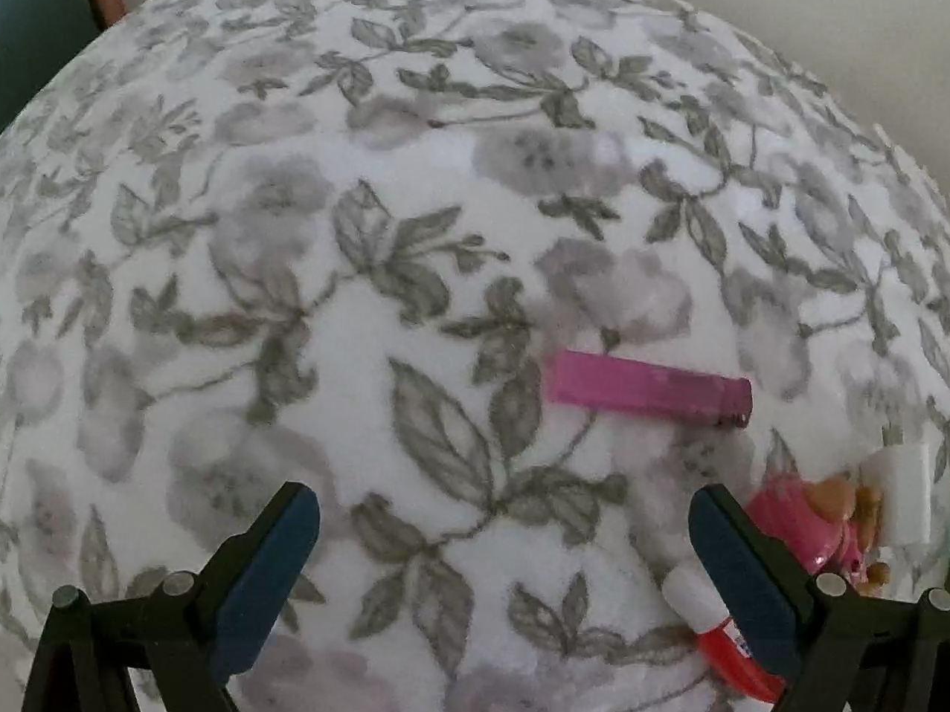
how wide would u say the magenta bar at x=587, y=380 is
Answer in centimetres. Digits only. 1.9
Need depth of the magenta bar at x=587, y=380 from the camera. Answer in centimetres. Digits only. 15.8
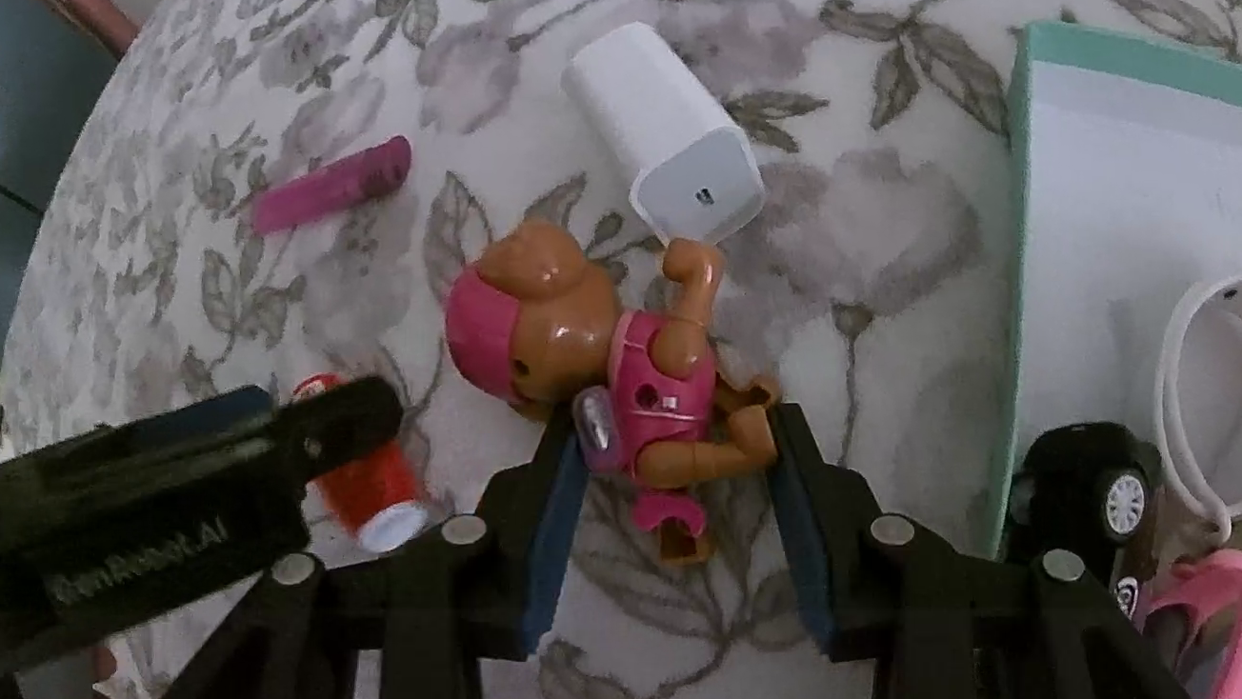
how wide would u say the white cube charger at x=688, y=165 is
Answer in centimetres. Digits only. 2.4
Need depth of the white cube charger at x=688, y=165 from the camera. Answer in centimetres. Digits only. 11.7
